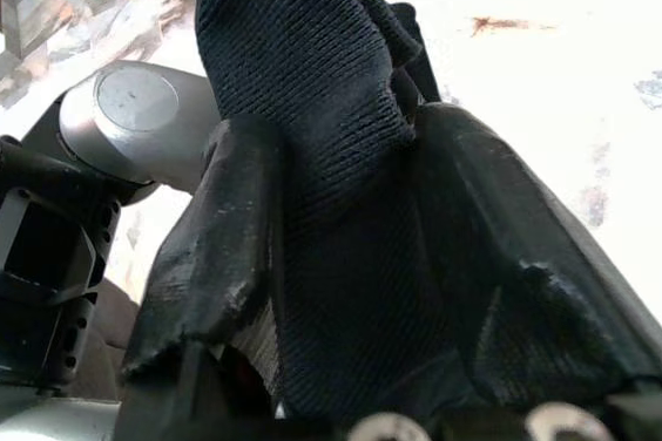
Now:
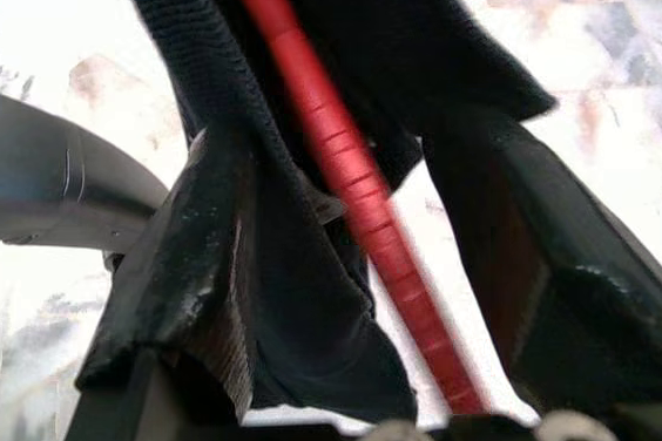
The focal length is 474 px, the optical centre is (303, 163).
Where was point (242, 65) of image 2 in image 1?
moved
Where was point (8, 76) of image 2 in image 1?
hidden
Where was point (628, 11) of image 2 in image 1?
out of view
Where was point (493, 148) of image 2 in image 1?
on the gripper
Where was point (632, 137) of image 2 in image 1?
out of view
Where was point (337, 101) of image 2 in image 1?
moved
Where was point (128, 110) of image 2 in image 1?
hidden
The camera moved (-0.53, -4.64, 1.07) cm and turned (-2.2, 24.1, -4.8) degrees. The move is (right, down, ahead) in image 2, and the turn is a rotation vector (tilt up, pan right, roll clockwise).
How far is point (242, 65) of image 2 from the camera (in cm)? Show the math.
Match in image 1: it moved, so can't triangulate
Depth ≈ 8.2 cm
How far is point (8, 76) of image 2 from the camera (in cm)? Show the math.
Match in image 1: hidden, so can't triangulate
Depth ≈ 106.9 cm
